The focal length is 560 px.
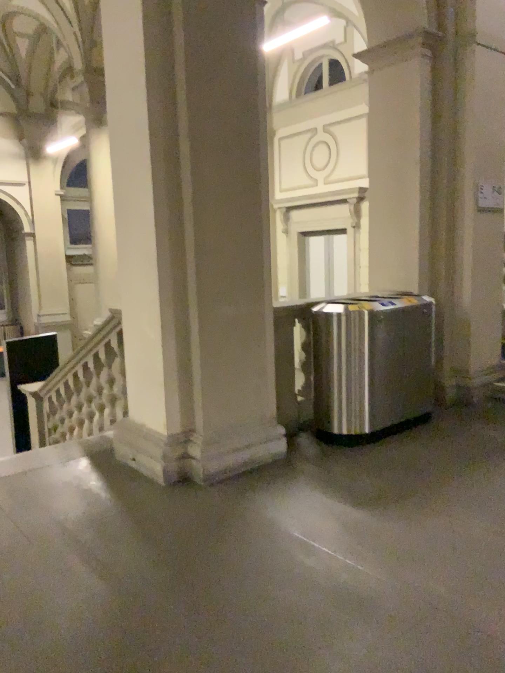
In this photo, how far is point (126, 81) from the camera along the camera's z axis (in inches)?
134

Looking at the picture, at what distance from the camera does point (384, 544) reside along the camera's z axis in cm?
268

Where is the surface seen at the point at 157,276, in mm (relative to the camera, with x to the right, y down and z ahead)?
(-572, -325, 3432)

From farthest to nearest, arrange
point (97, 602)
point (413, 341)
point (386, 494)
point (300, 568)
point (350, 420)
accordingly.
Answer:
point (413, 341) → point (350, 420) → point (386, 494) → point (300, 568) → point (97, 602)

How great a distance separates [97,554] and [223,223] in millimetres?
2003

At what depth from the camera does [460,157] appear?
16.0ft

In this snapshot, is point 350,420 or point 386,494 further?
point 350,420

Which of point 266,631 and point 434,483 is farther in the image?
point 434,483

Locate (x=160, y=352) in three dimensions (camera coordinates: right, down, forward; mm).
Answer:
(-566, 144, 3490)

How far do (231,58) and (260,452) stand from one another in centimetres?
251

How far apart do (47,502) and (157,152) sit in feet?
7.08

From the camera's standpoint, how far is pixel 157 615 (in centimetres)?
219

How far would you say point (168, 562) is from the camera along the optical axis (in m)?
2.57

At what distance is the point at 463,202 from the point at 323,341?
1.99m

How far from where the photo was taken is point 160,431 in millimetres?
3609

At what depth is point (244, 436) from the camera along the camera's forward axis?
3.70 meters

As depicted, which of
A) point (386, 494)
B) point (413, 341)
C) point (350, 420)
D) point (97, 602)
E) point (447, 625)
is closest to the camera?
point (447, 625)

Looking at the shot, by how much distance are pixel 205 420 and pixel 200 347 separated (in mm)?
472

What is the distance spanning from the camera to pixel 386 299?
13.6 ft

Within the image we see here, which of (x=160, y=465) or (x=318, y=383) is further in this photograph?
(x=318, y=383)

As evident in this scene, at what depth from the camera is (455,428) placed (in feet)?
14.5

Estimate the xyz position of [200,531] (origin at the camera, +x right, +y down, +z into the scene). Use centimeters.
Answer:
(-26, 103, 287)

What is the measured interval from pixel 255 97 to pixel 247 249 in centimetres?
100
